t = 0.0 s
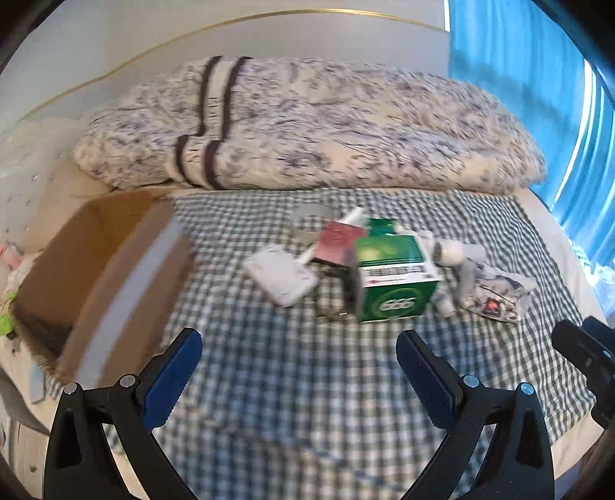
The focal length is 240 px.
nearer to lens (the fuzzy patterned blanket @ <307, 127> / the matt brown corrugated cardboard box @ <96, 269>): The matt brown corrugated cardboard box.
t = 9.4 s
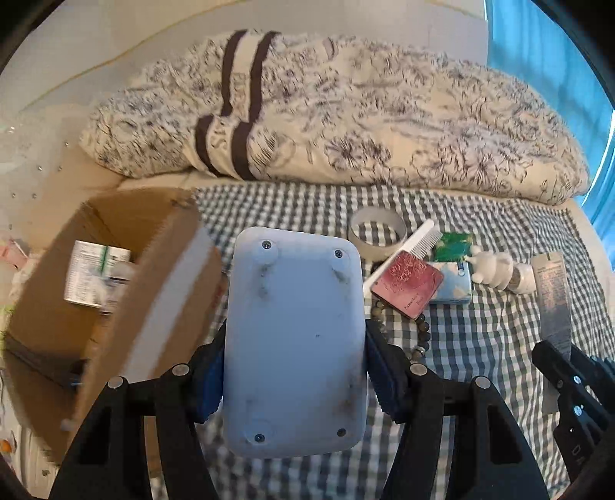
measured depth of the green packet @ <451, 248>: 279 millimeters.
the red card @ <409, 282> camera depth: 253 millimeters.
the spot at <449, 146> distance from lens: 335 millimeters.
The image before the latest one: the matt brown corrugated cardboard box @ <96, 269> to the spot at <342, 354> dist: 458 millimeters.
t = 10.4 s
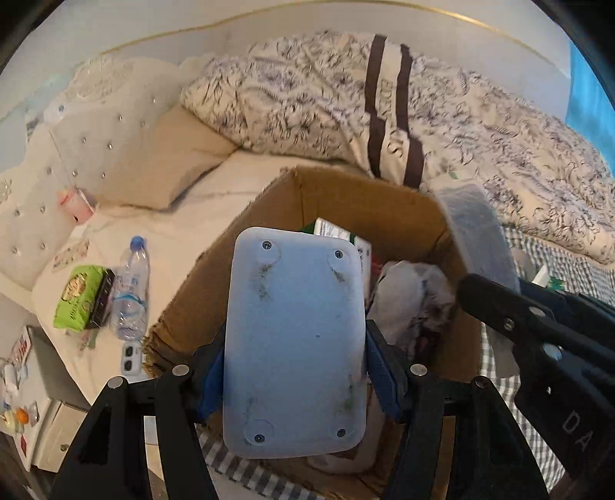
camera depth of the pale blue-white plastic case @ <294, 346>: 92 millimeters.
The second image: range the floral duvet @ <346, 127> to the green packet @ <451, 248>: 296 millimeters.
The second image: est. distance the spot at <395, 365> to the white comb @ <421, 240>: 262 millimeters.
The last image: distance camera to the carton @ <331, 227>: 232 millimeters.
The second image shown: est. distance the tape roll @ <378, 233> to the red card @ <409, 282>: 103 millimeters.
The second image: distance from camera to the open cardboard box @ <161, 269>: 167 millimeters.
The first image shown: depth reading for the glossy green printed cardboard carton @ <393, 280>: 235 millimeters.
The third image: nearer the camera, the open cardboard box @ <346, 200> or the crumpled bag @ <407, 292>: The crumpled bag.
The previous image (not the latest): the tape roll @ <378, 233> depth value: 331 millimeters.
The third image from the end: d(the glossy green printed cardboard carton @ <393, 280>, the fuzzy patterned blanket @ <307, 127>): 493 millimeters.
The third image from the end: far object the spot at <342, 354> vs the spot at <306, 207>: The spot at <306, 207>.
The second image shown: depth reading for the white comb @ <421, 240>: 295 millimeters.
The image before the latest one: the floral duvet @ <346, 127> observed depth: 399 millimeters.
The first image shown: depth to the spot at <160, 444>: 182 millimeters.
